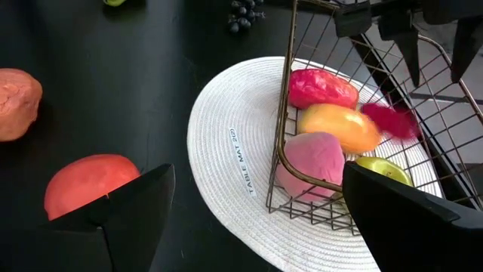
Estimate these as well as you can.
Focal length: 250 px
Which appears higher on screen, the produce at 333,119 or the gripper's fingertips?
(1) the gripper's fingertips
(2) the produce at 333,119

2

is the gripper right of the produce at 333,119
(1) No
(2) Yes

1

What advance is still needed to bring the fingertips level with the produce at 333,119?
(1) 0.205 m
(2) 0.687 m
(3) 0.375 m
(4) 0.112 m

1

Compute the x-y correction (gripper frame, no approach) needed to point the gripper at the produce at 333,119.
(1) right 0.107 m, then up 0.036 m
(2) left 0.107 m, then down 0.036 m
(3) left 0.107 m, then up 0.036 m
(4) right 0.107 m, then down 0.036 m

4

